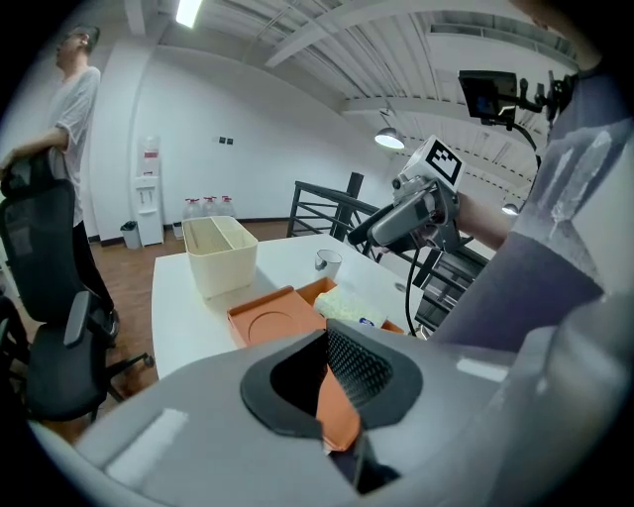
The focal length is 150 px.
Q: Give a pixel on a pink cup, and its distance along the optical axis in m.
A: not found
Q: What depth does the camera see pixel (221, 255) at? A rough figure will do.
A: 0.27m
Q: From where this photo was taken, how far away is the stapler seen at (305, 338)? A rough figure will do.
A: no stapler visible
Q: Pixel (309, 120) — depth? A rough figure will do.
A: 2.27m
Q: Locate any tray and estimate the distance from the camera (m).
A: (269, 324), 0.23m
